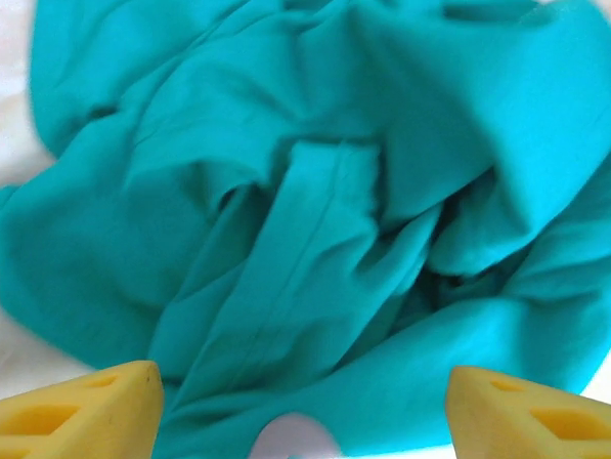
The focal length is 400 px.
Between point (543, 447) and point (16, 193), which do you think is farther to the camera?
point (16, 193)

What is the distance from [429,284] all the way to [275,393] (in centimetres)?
9.4

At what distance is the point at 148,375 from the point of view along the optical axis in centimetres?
8.7

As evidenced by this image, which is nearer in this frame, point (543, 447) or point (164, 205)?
point (543, 447)

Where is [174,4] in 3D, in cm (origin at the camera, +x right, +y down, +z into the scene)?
(-5.8, -10.0, 17.9)

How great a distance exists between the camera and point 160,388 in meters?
0.095

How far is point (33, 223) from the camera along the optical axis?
0.152 metres

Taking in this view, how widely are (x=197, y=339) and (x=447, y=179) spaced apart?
0.112 m

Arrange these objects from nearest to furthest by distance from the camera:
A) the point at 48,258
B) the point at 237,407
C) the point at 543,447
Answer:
1. the point at 543,447
2. the point at 237,407
3. the point at 48,258

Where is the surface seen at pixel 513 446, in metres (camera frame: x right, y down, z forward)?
(0.035, 0.036, 0.067)

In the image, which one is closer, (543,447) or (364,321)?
(543,447)

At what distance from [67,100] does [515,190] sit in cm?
18.3

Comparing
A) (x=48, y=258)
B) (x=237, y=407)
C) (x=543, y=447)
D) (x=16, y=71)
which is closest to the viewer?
(x=543, y=447)

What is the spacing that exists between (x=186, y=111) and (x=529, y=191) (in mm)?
126

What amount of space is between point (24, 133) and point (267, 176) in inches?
4.59

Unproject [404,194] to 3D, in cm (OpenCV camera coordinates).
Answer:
(4.0, -1.4, 16.2)

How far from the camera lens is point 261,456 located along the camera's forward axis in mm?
122

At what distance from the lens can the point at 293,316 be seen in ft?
0.475

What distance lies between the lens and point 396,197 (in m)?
0.165

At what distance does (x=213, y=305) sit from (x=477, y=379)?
0.102 metres

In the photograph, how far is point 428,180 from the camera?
15.4 centimetres

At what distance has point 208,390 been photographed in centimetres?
14.1

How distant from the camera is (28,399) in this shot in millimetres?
71
